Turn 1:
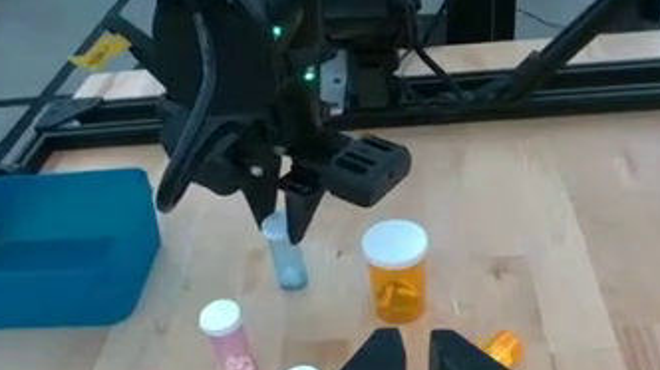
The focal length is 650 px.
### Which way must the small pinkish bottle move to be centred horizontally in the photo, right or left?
right

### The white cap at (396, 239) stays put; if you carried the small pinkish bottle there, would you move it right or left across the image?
right

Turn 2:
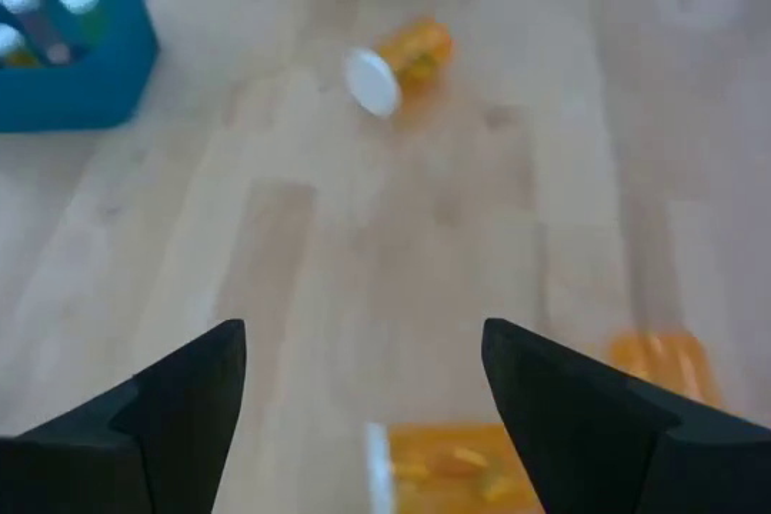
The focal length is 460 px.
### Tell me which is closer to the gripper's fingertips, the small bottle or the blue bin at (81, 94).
small bottle

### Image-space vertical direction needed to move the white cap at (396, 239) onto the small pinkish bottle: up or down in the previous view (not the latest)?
down

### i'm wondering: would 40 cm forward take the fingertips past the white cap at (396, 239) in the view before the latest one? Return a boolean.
true

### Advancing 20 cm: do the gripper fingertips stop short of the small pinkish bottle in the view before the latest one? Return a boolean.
true

